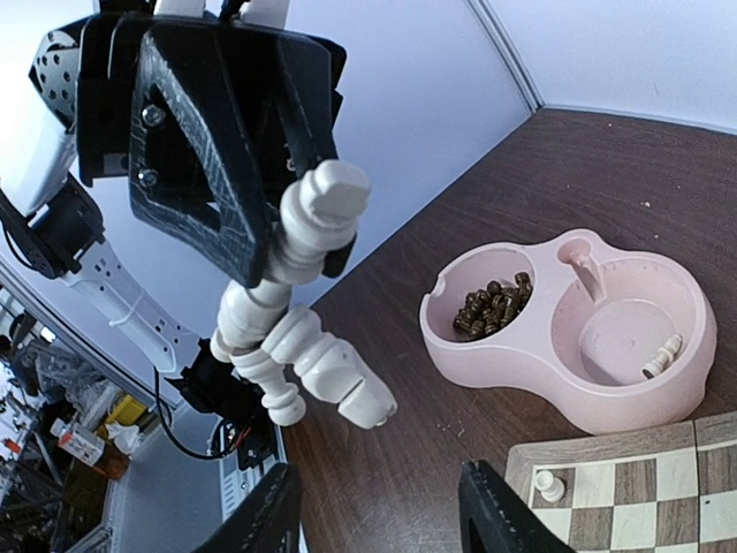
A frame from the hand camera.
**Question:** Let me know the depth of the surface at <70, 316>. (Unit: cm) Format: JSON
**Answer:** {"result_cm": 58.7}

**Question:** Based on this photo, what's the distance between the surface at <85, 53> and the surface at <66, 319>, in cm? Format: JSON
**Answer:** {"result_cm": 72.1}

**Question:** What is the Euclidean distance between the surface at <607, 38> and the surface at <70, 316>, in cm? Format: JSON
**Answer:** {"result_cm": 104.0}

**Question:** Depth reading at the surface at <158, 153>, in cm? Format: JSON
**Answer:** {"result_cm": 10.3}

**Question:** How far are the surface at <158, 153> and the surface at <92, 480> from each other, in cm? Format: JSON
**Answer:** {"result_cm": 346.8}

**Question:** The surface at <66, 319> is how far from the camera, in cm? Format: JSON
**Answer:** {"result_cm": 58.5}

